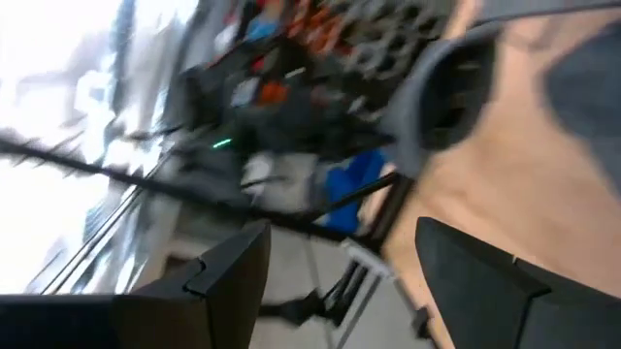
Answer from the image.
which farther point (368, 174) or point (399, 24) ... point (368, 174)
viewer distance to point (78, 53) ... 3.1 meters
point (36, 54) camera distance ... 2.8 meters
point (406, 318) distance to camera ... 0.7 meters
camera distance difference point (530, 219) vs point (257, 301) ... 0.4 meters
